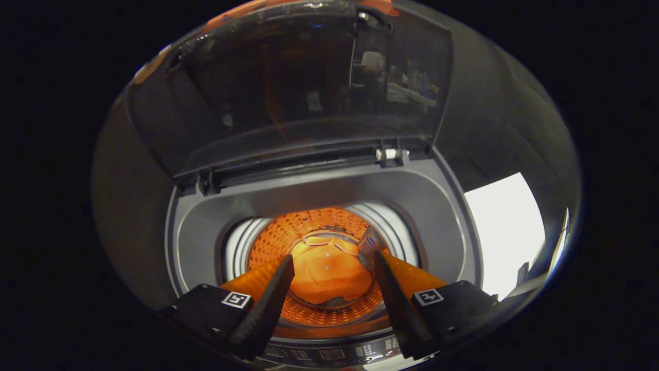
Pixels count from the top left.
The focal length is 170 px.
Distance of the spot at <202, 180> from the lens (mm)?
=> 150 millimetres
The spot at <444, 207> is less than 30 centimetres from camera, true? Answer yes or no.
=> yes
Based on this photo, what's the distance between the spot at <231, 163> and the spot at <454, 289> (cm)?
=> 22.7 centimetres
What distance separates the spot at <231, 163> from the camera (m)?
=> 0.156 metres
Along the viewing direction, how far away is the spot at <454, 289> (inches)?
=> 2.4 inches
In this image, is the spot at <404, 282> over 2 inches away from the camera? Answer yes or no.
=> yes
